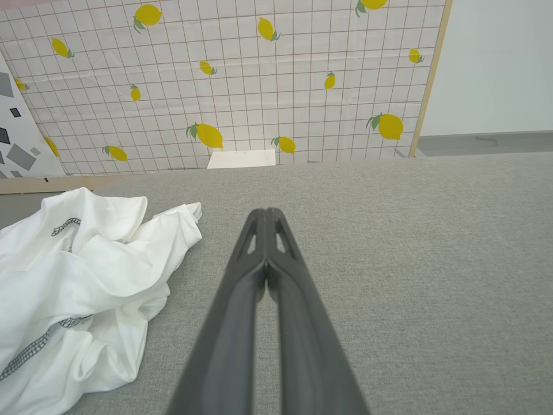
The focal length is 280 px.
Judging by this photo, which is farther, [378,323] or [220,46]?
[220,46]

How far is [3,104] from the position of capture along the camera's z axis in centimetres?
82.1

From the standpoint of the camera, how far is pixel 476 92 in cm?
105.9

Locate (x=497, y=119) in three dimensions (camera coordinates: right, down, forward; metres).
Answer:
(0.865, -0.347, 1.132)

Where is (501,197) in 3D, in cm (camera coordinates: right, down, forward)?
(27.0, -1.2, 35.2)

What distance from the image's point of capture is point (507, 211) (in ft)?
1.080

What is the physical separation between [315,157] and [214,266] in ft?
2.532

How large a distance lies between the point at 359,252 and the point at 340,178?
0.484 feet

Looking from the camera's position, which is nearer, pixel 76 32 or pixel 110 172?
pixel 76 32

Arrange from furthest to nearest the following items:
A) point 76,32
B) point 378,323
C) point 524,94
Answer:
point 524,94
point 76,32
point 378,323

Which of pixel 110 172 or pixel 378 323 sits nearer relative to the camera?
pixel 378 323

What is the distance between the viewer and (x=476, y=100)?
1.079 meters

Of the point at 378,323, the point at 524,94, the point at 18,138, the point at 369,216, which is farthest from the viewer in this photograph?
the point at 524,94

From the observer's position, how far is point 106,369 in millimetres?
187

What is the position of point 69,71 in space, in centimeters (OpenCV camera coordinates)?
(-62.4, -41.2, 77.7)

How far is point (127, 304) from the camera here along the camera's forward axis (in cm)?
21.1

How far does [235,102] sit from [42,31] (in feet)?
1.898

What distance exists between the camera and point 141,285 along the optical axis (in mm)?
197

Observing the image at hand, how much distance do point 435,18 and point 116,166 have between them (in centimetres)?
110.0

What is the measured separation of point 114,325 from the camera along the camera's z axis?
0.205 m

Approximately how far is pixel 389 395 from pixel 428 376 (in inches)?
1.28

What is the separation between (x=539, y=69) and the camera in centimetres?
101.2
